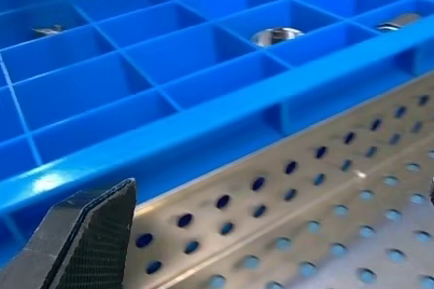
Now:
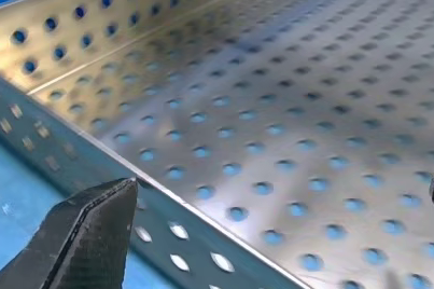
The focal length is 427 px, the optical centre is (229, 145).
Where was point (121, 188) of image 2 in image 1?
on the gripper
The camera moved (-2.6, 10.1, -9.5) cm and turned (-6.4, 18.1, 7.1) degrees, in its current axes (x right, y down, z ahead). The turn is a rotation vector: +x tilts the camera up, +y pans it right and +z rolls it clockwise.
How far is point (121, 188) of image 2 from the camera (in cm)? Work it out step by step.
In image 1: it moves with the camera, so can't triangulate
Depth by eye ≈ 9.7 cm
